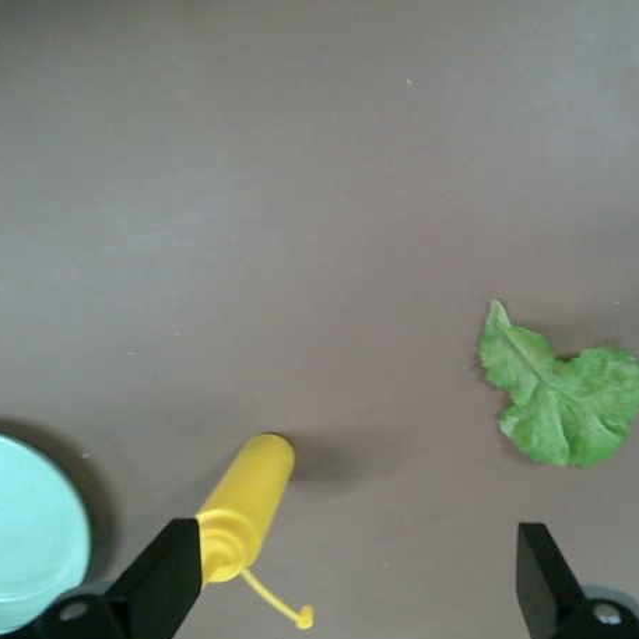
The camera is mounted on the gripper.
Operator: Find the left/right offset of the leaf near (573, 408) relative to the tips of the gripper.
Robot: The left/right gap between the gripper fingers and the leaf near (573, 408) measures 16.2 cm to the right.
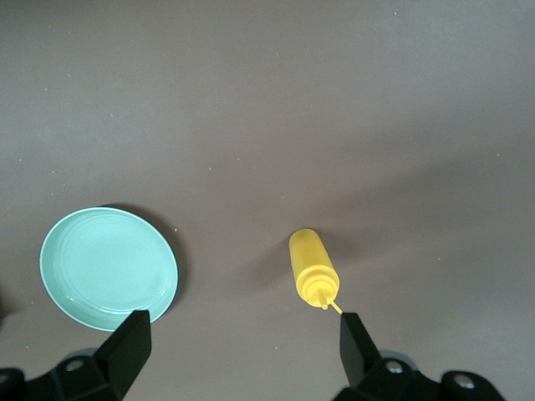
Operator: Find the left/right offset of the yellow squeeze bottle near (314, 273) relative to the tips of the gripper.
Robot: The left/right gap between the gripper fingers and the yellow squeeze bottle near (314, 273) measures 6.1 cm to the right.
